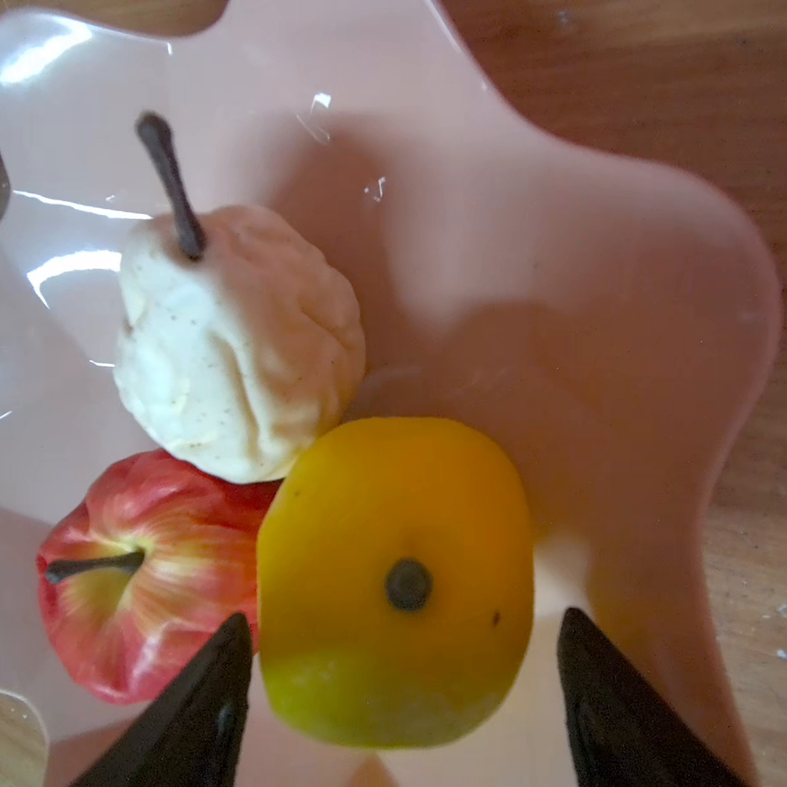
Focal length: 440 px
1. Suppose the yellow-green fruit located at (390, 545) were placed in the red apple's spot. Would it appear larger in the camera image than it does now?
No
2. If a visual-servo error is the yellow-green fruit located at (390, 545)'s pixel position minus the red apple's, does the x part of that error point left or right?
Right
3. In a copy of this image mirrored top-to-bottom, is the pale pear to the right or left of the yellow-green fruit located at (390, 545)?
Left
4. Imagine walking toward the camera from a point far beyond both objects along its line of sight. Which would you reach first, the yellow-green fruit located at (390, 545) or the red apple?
The red apple
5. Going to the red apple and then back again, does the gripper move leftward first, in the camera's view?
Yes
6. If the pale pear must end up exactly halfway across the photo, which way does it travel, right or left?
Right
